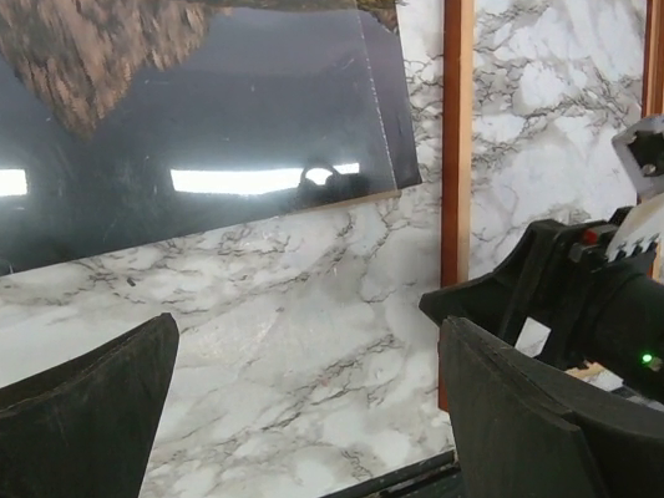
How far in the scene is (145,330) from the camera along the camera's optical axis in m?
0.127

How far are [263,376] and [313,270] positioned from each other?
82 millimetres

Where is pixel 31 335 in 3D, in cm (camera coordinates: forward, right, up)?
(26.0, -16.3, -4.7)

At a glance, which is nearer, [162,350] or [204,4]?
[162,350]

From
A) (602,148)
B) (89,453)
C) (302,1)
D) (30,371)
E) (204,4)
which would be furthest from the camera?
(602,148)

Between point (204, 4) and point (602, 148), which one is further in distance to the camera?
point (602, 148)

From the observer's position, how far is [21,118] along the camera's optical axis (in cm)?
25.1

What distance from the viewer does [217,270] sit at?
313mm

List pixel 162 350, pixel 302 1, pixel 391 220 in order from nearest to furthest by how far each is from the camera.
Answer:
pixel 162 350
pixel 302 1
pixel 391 220

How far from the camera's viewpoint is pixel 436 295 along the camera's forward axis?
0.341 meters

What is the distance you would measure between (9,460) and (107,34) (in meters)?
0.261

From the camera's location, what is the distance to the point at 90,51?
10.48 inches

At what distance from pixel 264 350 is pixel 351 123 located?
0.173m

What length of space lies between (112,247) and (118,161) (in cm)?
4.9

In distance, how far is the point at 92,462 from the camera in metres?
0.094

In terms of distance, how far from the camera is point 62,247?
264mm

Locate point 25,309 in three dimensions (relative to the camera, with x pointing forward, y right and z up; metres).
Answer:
(0.259, -0.165, -0.033)

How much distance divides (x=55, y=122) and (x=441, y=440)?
38.0 cm

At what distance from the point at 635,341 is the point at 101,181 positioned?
0.299 metres

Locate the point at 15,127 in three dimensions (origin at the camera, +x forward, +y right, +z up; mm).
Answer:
(250, -163, 62)

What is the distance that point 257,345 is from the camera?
13.02 inches

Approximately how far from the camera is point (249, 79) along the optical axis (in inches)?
12.36

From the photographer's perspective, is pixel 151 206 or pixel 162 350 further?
pixel 151 206
